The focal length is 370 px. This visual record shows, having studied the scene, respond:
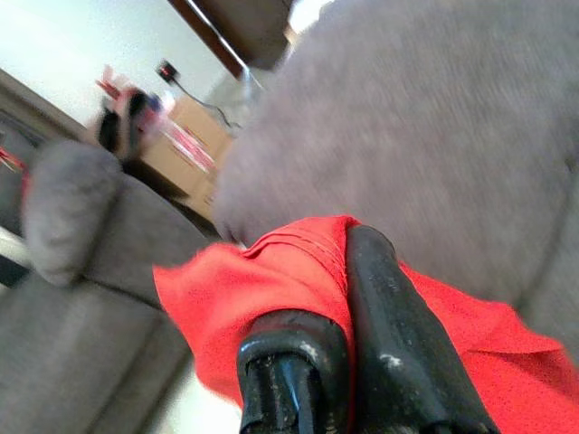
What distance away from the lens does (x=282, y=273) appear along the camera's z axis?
69 mm

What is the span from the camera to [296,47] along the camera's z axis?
35.2 centimetres

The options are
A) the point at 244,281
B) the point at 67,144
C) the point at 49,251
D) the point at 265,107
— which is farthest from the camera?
the point at 67,144

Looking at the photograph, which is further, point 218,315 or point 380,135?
point 380,135

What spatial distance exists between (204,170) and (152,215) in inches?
10.17

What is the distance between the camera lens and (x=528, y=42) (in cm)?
25.3

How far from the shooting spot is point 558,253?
0.253 meters

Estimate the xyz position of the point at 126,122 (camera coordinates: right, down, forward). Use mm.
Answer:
(-385, -214, 859)

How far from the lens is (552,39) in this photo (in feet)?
0.844

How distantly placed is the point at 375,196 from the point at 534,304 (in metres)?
0.141

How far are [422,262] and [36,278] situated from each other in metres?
0.818

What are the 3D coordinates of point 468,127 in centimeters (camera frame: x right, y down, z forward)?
(11.5, -5.5, 23.3)

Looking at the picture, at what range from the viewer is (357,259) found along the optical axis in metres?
0.072

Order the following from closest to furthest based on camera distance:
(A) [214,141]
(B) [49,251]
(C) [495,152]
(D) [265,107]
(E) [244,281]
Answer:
(E) [244,281] < (C) [495,152] < (D) [265,107] < (B) [49,251] < (A) [214,141]

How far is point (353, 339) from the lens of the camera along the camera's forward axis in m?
0.061

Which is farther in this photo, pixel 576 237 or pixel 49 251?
pixel 49 251

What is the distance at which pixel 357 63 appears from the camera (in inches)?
10.78

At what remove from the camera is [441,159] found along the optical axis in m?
0.229

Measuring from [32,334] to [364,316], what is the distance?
937 mm

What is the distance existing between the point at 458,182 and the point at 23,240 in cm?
84.9

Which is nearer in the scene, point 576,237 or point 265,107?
point 576,237

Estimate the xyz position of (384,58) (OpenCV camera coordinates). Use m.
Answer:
(0.070, -0.113, 0.265)

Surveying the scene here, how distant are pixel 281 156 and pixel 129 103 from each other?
0.726 meters
